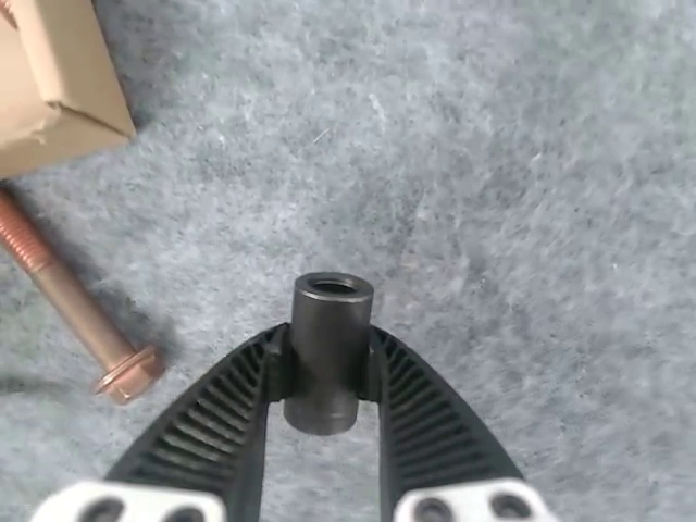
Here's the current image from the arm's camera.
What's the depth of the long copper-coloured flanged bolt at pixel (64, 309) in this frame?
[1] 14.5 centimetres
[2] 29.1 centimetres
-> 1
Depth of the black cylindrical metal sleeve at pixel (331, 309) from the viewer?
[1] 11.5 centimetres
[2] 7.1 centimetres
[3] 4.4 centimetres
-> 1
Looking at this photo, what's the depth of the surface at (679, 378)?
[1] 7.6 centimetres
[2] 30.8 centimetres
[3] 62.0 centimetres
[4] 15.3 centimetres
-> 4
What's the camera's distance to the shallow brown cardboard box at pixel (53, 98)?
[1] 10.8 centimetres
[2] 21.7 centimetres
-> 1
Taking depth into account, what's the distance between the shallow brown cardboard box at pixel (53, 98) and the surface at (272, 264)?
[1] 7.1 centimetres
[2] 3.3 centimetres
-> 1
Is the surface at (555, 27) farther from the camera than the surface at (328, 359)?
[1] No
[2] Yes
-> 2
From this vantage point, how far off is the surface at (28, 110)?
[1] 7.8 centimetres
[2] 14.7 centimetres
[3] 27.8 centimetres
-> 2
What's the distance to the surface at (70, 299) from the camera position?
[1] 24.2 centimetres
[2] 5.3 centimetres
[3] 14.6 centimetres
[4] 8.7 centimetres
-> 3
